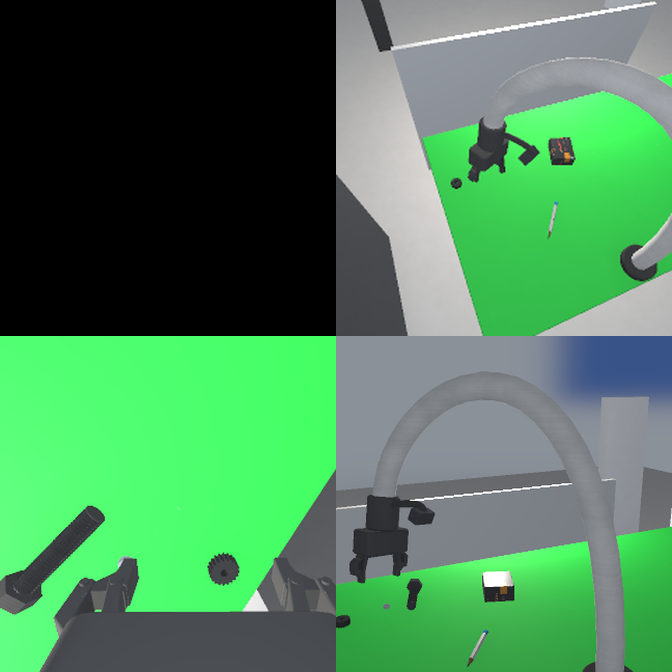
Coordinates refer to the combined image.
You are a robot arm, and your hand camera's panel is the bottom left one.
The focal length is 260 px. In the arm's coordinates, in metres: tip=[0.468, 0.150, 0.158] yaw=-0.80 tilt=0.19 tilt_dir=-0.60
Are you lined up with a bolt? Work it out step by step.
Bolt: at (26, 585)
Where the gripper would land: (183, 498)
Offset right in the image ≈ -0.139 m
Offset up in the image ≈ -0.057 m
Image right, in the arm's axes = (cos(yaw), sin(yaw)) = (cos(-0.80), sin(-0.80)) = (0.697, -0.717)
Image up, in the arm's axes = (-sin(yaw), cos(yaw)) = (0.717, 0.697)
Move = offset right × image right + offset up × image up = -0.139 × (0.697, -0.717) + (-0.057) × (0.717, 0.697) = (-0.138, 0.060) m
New position = tip + move = (0.468, 0.150) + (-0.138, 0.060) = (0.330, 0.210) m
Distance to move = √((-0.138)² + 0.060²) = 0.150 m
Lined up (within 0.02 m)? 0.150 ≥ 0.02, so no
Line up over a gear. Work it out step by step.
Gear: at (220, 563)
Where the gripper would land: (183, 498)
Offset right in the image ≈ 0.034 m
Offset up in the image ≈ -0.070 m
Image right, in the arm's axes = (cos(yaw), sin(yaw)) = (cos(-0.80), sin(-0.80)) = (0.697, -0.717)
Image up, in the arm's axes = (-sin(yaw), cos(yaw)) = (0.717, 0.697)
Move = offset right × image right + offset up × image up = 0.034 × (0.697, -0.717) + (-0.070) × (0.717, 0.697) = (-0.026, -0.073) m
New position = tip + move = (0.468, 0.150) + (-0.026, -0.073) = (0.442, 0.077) m
Distance to move = √((-0.026)² + (-0.073)²) = 0.077 m
Already lined up (within 0.02 m)? 0.077 ≥ 0.02, so no
